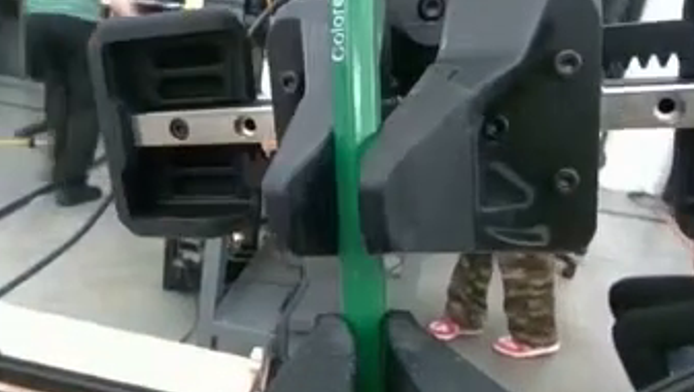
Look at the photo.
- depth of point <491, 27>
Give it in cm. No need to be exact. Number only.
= 14
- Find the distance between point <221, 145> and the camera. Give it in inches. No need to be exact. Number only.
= 8
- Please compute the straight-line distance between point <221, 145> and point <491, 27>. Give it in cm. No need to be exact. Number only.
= 9
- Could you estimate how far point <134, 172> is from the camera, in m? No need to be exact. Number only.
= 0.19
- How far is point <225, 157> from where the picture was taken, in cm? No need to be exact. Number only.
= 19
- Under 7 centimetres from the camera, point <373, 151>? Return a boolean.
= False
